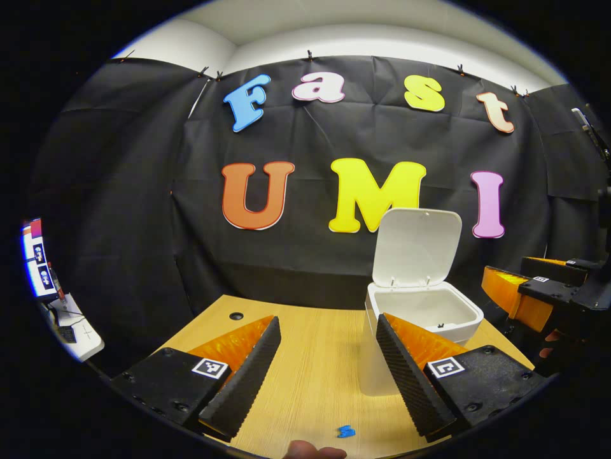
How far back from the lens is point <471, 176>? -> 0.581 metres
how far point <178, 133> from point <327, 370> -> 1.195 metres
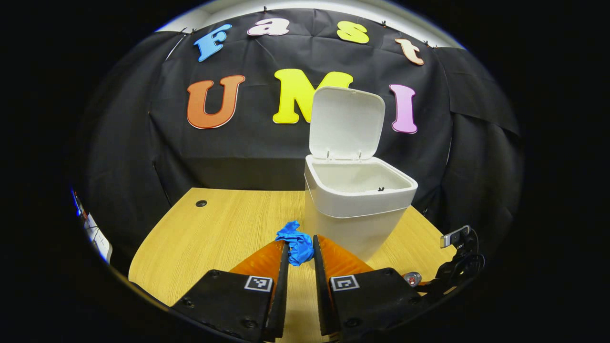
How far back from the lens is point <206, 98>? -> 0.502 metres
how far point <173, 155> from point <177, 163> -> 0.056 metres
